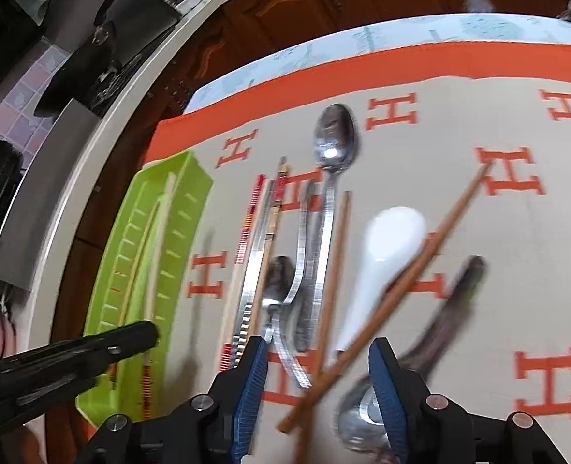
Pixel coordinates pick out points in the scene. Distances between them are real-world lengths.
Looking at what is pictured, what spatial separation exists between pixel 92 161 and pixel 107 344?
40.8 centimetres

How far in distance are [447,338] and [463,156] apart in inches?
5.33

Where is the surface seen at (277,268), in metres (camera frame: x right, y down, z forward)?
(-0.006, 0.026, 0.214)

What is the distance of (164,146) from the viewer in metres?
0.430

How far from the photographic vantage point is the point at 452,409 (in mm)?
61

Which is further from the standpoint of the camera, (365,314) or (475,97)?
(475,97)

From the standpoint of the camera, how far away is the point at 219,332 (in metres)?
0.229

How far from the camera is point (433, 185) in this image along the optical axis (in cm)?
19.3

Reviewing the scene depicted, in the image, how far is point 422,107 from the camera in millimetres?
229

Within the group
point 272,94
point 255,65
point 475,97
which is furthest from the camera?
point 255,65

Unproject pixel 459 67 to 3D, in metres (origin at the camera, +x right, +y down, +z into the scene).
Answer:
(0.168, -0.176, 0.231)

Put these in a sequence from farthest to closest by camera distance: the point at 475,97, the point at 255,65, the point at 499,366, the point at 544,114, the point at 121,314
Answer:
1. the point at 255,65
2. the point at 121,314
3. the point at 475,97
4. the point at 544,114
5. the point at 499,366

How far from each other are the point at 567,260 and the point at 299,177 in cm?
22.1

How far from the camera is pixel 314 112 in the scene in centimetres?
29.3

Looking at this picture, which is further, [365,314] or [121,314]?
[121,314]

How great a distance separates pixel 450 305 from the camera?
12.7 cm

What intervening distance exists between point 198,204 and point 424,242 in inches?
8.81

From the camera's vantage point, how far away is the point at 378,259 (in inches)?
6.78

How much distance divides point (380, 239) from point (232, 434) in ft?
0.479

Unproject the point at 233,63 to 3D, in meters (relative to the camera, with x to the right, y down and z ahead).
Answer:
(-0.171, -0.529, 0.810)

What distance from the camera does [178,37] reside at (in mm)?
595

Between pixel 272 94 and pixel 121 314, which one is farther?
pixel 272 94

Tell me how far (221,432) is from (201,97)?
1.770 feet
